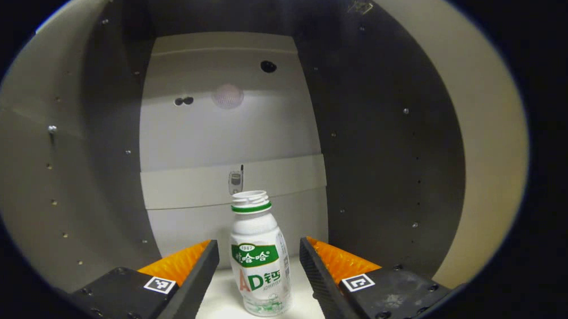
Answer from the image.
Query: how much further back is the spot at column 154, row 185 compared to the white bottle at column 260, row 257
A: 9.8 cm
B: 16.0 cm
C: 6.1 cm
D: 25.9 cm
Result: A: 9.8 cm
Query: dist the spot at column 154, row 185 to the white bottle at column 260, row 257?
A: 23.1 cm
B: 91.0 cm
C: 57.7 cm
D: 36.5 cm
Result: A: 23.1 cm
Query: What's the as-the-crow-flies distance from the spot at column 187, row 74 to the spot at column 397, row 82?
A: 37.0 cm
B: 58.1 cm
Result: A: 37.0 cm
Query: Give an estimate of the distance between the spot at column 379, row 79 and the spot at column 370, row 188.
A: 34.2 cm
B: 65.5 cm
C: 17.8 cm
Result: C: 17.8 cm
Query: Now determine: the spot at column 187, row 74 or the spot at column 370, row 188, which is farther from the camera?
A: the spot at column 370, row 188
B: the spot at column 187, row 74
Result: B: the spot at column 187, row 74
